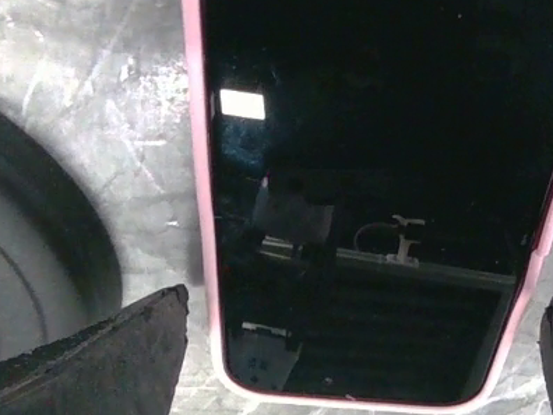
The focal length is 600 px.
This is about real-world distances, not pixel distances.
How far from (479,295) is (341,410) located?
72 mm

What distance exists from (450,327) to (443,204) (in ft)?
0.121

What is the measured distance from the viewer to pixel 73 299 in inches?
6.04

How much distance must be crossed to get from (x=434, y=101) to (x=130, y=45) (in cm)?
6.2

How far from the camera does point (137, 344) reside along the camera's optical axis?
12.5 centimetres

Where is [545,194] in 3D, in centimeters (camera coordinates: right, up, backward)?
(5.5, 0.3, -11.6)

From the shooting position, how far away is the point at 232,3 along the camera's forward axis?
106 mm

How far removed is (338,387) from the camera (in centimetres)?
16.0

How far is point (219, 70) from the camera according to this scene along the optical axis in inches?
4.45

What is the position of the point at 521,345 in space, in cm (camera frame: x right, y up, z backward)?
(6.8, -3.9, -15.8)

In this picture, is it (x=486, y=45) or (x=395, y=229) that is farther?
(x=395, y=229)

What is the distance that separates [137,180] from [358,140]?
0.057 m

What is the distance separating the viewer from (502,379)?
0.545 ft

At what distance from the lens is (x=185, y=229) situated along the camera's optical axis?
15.4cm

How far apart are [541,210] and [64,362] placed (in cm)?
9.3

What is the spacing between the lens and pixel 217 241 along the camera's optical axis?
5.40 inches

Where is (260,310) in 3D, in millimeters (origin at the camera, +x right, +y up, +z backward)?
(-3, -25, -148)

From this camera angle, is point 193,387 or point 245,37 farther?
point 193,387

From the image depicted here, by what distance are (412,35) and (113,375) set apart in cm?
8.1

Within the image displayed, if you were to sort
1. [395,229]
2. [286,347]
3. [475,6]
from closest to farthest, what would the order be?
[475,6]
[395,229]
[286,347]

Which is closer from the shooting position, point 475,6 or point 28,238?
point 475,6

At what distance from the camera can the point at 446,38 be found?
0.102 metres

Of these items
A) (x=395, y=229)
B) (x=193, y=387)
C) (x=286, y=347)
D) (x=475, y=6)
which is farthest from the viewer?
(x=193, y=387)
